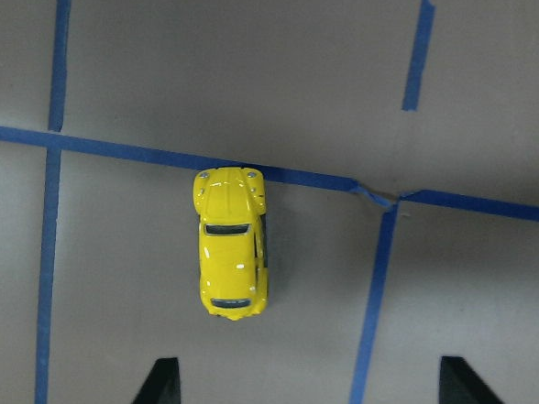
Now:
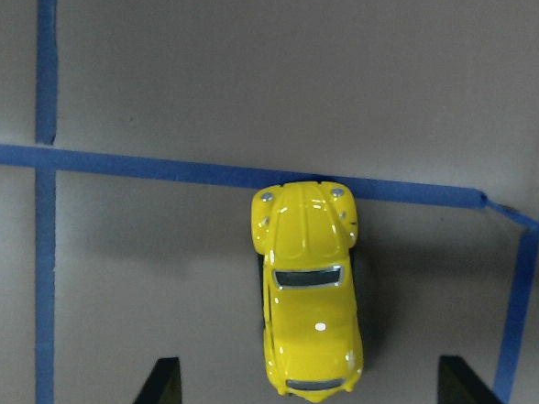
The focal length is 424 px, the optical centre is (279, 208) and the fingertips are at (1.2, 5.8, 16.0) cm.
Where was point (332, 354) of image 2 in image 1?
[242, 284]
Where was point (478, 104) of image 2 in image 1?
[354, 120]
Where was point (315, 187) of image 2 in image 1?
[238, 170]
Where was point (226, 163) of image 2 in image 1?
[181, 151]
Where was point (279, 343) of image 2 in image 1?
[206, 274]
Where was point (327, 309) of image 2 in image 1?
[238, 250]
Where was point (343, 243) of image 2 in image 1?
[252, 208]
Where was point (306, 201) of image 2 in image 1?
[230, 179]
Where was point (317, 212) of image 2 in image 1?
[236, 187]
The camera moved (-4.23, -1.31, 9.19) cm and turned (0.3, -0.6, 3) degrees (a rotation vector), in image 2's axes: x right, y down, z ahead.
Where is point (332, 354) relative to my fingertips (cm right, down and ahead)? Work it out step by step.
Match in image 1: (242, 284)
Lens distortion: small
With the camera's turn undone = (242, 284) rotated by (-0.3, 0.6, -3) degrees = (251, 288)
Disparity in x = 251 − 332 = -81 px
Pixels from centre = 251 − 279 = -28 px
Depth = (focal length × move right − pixels from centre × move ahead) / disparity = (424 × (-4.23) − (-28) × 9.19) / (-81) = (-1793.52 − (-257.32)) / (-81) = -1536.2 / (-81) = 19.0 cm
Right of the camera = (x − centre x) × depth / focal length = (332 − 279) × 19.0 / 424 = 2.4 cm
Down from the camera = (y − centre y) × depth / focal length = (354 − 208) × 19.0 / 424 = 6.5 cm
From the fingertips = (right, down, depth) − fingertips = (2.4, 6.5, 19.0) − (1.2, 5.8, 16.0) = (1.2, 0.7, 3.0) cm
Would the fingertips close on that exact spot? no
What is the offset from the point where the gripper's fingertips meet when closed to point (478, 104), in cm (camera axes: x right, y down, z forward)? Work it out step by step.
Match in image 1: (354, 120)
Lens distortion: small
With the camera's turn undone = (354, 120) rotated by (-0.3, 0.6, -3) degrees = (354, 118)
Disparity in x = 354 − 478 = -124 px
Pixels from centre = 354 − 279 = 75 px
Depth = (focal length × move right − pixels from centre × move ahead) / disparity = (424 × (-4.23) − 75 × 9.19) / (-124) = (-1793.52 − 689.25) / (-124) = -2482.77 / (-124) = 20.0 cm
Right of the camera = (x − centre x) × depth / focal length = (478 − 279) × 20.0 / 424 = 9.4 cm
Down from the camera = (y − centre y) × depth / focal length = (104 − 208) × 20.0 / 424 = -4.9 cm
From the fingertips = (right, down, depth) − fingertips = (9.4, -4.9, 20.0) − (1.2, 5.8, 16.0) = (8.2, -10.7, 4.0) cm
Would the fingertips close on that exact spot? no
